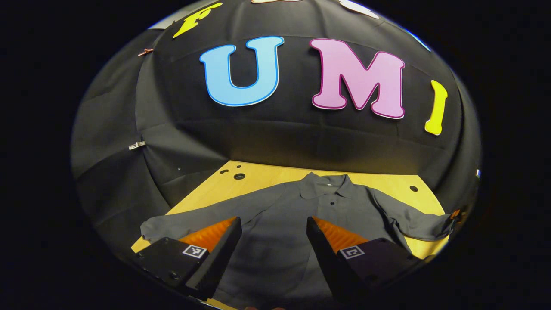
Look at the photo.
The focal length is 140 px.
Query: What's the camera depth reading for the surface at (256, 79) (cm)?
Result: It's roughly 39.8 centimeters from the lens.
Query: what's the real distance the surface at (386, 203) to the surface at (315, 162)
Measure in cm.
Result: My estimate is 35.9 centimeters.
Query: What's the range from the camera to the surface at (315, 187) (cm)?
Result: Its depth is about 49.6 centimeters.
